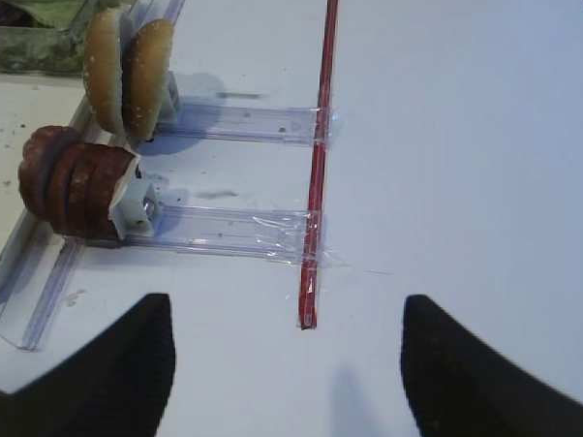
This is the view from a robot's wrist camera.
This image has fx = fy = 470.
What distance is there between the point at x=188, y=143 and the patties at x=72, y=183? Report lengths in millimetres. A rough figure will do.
The point at x=188, y=143 and the patties at x=72, y=183 sit about 116mm from each other.

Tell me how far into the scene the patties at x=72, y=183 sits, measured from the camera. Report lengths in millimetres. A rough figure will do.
Relative to the camera, the patties at x=72, y=183 sits at a depth of 292mm.

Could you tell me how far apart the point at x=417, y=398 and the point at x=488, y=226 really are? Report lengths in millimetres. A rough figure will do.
In the real scene, the point at x=417, y=398 and the point at x=488, y=226 are separated by 259mm, point to point.

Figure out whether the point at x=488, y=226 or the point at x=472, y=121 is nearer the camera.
From the camera's viewpoint, the closer of the point at x=472, y=121 and the point at x=488, y=226 is the point at x=488, y=226.

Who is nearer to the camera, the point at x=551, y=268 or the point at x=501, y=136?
When the point at x=551, y=268 and the point at x=501, y=136 are compared by distance to the camera, the closer is the point at x=551, y=268.

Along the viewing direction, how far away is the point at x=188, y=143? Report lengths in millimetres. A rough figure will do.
The estimated depth of the point at x=188, y=143 from the camera is 388mm.

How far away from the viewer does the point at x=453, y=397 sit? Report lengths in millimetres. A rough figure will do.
From the lens, the point at x=453, y=397 is about 88mm away.

